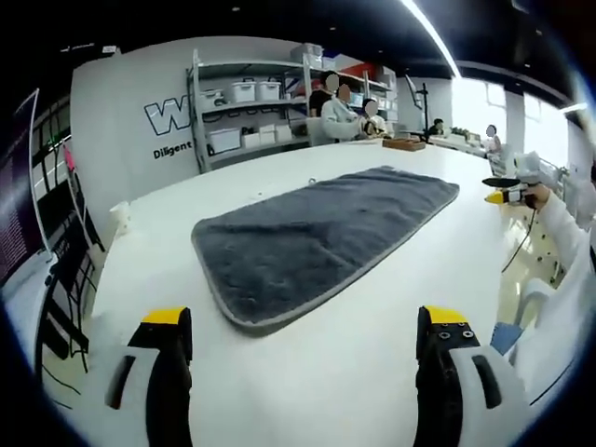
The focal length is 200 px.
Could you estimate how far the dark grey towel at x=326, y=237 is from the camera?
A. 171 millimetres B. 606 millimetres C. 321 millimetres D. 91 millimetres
C
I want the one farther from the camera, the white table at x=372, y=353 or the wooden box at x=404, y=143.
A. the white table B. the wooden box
B
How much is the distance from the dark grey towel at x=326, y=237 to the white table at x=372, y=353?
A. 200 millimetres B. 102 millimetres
A
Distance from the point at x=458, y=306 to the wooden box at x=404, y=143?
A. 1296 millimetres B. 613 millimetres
A
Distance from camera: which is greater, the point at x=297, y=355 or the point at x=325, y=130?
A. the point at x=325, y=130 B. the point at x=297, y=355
A
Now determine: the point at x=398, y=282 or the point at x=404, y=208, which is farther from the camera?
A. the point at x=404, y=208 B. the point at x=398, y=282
A
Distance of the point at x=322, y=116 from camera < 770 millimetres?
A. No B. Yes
A
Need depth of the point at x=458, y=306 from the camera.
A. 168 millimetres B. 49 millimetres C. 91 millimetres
A
